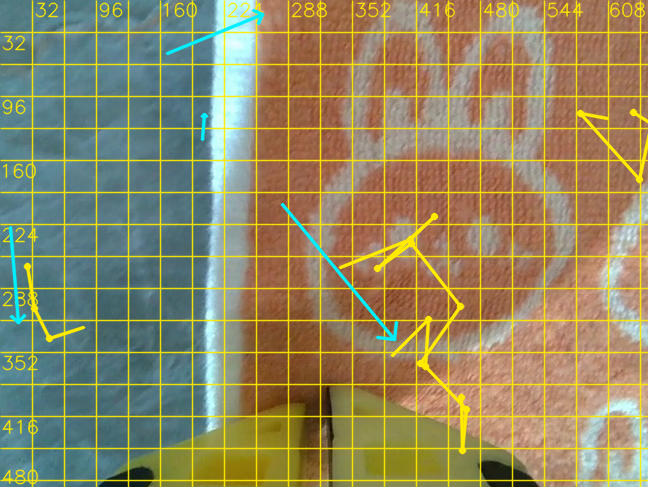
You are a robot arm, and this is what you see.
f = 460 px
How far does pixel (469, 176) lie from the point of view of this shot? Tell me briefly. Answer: Looking through the camera, pixel (469, 176) is about 8.7 centimetres away.
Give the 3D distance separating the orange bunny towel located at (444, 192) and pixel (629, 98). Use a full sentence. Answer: The actual distance between the orange bunny towel located at (444, 192) and pixel (629, 98) is close to 4.0 centimetres.
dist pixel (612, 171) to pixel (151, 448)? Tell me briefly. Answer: From pixel (612, 171) to pixel (151, 448) it is 10.8 centimetres.
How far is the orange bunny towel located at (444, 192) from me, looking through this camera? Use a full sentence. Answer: In this image, the depth of the orange bunny towel located at (444, 192) is roughly 8.7 centimetres.
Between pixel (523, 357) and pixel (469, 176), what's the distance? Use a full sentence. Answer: In the real scene, pixel (523, 357) and pixel (469, 176) are separated by 4.1 centimetres, point to point.
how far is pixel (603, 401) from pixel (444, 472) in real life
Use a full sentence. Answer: Measured in 3D, the distance from pixel (444, 472) to pixel (603, 401) is 5.9 centimetres.
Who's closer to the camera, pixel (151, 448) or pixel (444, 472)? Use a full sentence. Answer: Between pixel (151, 448) and pixel (444, 472), the lens is nearest to pixel (444, 472).
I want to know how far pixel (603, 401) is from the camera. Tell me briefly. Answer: Measured from the camera, pixel (603, 401) is 10.4 centimetres away.
